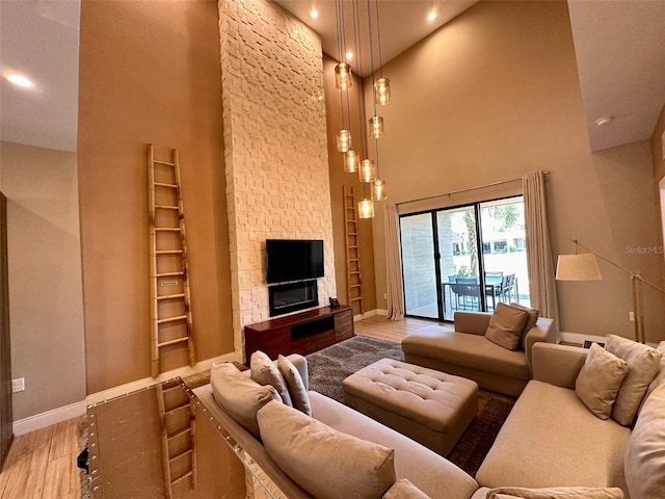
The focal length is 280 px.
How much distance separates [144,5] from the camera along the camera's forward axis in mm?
3428

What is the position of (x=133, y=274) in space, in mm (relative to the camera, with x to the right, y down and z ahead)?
(-2303, 295, 3199)

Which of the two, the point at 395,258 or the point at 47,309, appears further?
the point at 395,258

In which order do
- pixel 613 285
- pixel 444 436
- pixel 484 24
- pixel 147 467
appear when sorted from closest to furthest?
pixel 147 467 → pixel 444 436 → pixel 613 285 → pixel 484 24

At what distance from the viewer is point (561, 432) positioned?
4.73 feet

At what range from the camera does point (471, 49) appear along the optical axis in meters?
4.82

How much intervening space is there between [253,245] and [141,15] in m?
3.14

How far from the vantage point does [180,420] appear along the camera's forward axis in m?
1.62

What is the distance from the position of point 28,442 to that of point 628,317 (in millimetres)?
6591

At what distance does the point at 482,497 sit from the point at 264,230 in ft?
12.2

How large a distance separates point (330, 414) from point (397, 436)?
16.9 inches

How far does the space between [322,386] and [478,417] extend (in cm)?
149

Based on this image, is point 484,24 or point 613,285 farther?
point 484,24

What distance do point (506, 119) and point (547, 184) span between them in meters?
1.25

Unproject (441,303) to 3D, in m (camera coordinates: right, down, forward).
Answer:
(2.14, 1.05, 5.45)

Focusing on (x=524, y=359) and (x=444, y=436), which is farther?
(x=524, y=359)

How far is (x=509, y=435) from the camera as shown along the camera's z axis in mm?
1459

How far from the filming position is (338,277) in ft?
18.4

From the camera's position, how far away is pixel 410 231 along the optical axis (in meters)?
5.89

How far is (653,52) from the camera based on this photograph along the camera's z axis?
185 cm

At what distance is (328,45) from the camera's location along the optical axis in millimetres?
5539

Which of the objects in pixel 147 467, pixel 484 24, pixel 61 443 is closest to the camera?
pixel 147 467

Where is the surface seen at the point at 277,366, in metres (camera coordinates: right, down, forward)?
(-0.34, 0.72, 1.71)
